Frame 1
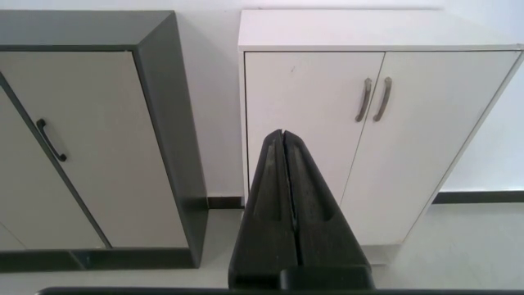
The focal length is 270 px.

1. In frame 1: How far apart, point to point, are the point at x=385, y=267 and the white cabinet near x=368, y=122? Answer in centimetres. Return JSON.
{"result_cm": 61.5}
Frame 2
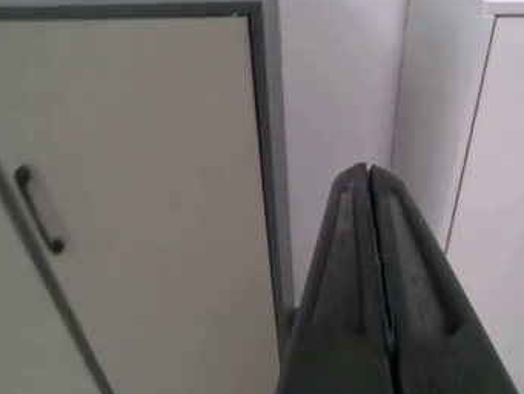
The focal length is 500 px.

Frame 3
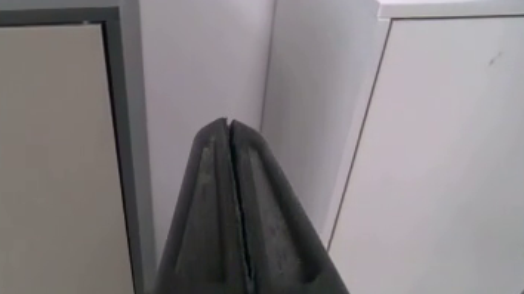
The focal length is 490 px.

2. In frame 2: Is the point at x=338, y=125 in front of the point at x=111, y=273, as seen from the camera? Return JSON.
{"result": false}
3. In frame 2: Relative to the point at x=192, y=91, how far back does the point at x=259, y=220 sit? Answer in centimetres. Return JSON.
{"result_cm": 8.1}
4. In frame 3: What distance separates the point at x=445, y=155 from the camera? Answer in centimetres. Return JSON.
{"result_cm": 40.4}
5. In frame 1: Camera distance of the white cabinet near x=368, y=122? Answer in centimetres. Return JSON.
{"result_cm": 52.4}
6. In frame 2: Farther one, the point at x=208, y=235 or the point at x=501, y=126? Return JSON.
{"result": "point at x=208, y=235"}
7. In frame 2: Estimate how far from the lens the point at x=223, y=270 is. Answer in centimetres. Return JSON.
{"result_cm": 53.0}
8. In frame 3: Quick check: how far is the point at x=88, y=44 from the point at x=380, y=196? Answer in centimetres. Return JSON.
{"result_cm": 26.7}
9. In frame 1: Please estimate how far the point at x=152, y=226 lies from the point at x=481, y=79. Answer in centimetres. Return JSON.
{"result_cm": 80.0}
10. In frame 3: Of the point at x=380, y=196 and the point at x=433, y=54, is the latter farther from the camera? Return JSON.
{"result": false}
